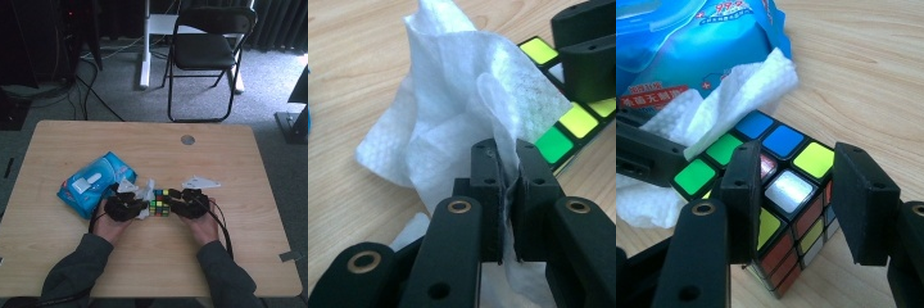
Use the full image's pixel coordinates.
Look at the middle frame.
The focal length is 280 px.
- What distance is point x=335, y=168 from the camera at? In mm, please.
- 147 millimeters
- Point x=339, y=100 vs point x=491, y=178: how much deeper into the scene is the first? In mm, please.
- 103 millimeters
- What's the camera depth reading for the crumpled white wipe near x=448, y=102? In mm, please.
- 91 millimeters
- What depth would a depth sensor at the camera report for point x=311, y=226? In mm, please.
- 131 millimeters
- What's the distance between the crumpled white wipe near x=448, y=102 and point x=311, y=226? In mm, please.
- 91 millimeters
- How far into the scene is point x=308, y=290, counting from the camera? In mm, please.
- 118 millimeters
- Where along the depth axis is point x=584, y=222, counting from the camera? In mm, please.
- 51 millimeters
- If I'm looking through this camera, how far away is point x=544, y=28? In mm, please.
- 239 millimeters
